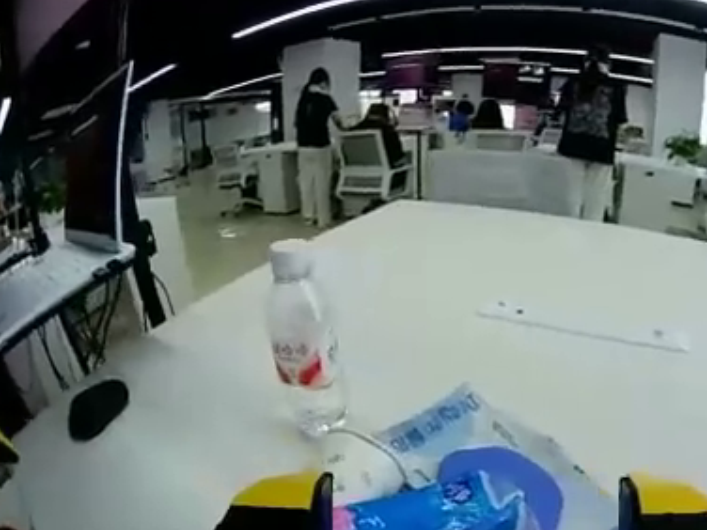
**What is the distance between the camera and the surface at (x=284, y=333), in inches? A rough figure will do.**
Around 12 inches

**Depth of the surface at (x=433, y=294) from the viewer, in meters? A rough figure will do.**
Around 0.59 meters

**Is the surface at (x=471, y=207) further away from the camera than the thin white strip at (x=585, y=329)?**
Yes

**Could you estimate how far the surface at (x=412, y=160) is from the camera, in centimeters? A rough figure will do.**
Around 347 centimeters

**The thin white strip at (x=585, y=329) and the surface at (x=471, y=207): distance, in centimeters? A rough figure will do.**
Around 69 centimeters

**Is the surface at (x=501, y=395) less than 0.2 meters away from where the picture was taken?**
No

